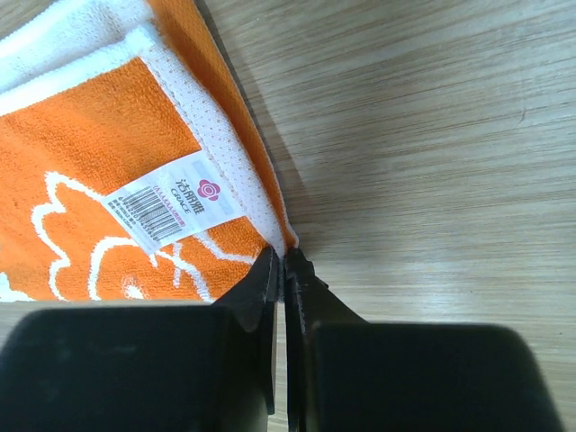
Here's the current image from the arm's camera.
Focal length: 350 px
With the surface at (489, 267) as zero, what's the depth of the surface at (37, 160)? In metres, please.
0.022 metres
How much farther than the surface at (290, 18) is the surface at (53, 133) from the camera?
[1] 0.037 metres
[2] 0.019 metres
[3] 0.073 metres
1
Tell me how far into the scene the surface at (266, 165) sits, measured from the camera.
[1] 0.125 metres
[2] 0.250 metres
1
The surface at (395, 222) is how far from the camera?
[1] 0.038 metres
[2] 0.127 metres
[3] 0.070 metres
2
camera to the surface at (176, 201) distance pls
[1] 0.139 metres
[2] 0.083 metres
1
